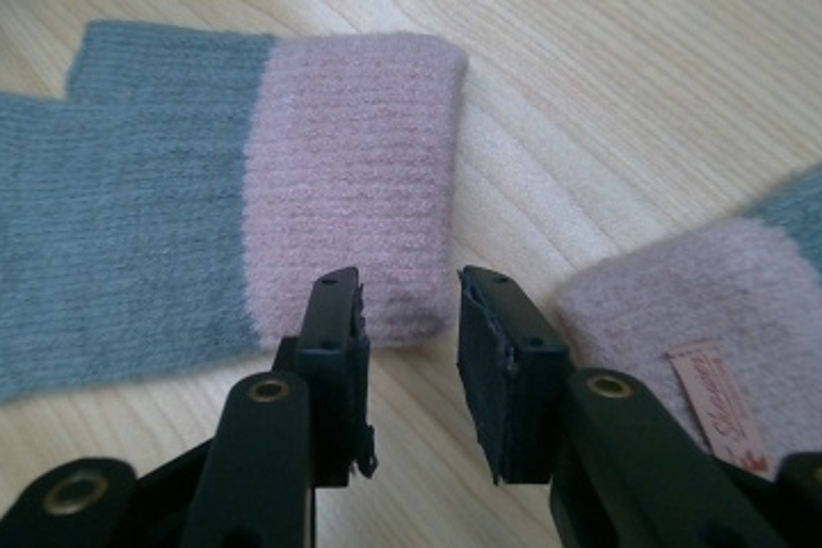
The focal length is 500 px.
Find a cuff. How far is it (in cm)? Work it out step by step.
Position in the image: (355, 181)
Edge pixels: (245, 185), (450, 196)
Apparent size = √((450 - 245)² + (196 - 185)²) = 205 px
Physical size ≈ 5.4 cm
Depth = focal length × physical size / apparent size = 500 × 5.4 / 205 = 13.2 cm
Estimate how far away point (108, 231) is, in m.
0.14
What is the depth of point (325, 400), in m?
0.07
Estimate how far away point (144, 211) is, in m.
0.14
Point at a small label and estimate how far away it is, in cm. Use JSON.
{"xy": [722, 405], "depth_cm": 10.4}
